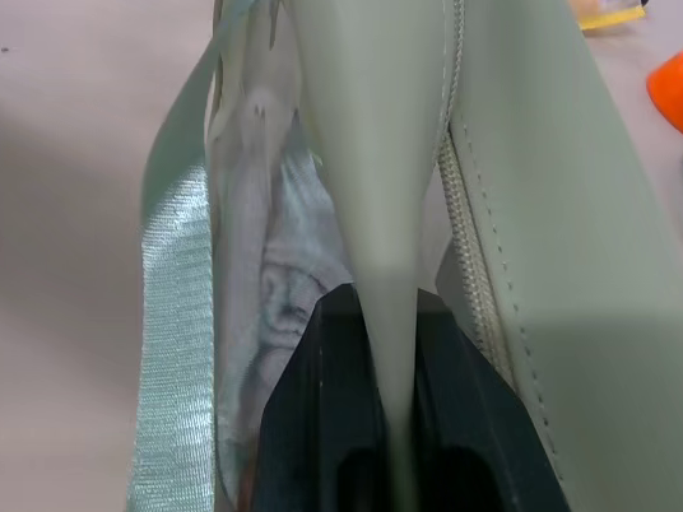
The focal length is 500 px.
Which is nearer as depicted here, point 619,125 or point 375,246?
point 375,246

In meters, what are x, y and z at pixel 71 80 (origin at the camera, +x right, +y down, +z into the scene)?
(-0.143, -0.093, 0.258)

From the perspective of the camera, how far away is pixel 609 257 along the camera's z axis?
0.291 feet

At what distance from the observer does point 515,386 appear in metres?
0.09

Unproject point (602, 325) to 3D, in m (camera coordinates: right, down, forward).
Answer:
(0.045, 0.012, 0.087)

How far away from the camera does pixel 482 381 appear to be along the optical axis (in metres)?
0.07

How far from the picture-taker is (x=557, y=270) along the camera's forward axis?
0.291 feet

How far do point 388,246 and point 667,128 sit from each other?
460mm

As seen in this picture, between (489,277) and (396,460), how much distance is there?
0.126 feet

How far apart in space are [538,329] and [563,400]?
0.040 ft

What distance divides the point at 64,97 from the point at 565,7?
24.4cm

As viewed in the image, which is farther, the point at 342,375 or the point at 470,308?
the point at 470,308

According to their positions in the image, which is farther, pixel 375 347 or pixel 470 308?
pixel 470 308

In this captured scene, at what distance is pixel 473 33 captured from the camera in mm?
96

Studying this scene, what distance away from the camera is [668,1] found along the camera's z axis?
1.855ft

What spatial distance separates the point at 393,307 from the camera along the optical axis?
0.07 meters

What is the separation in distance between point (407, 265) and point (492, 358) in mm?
26

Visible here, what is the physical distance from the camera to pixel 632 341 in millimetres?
87

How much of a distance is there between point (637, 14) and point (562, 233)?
51.7 centimetres

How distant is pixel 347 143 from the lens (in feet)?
0.25

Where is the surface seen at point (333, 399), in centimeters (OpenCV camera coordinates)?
(-0.1, 1.7, 6.0)
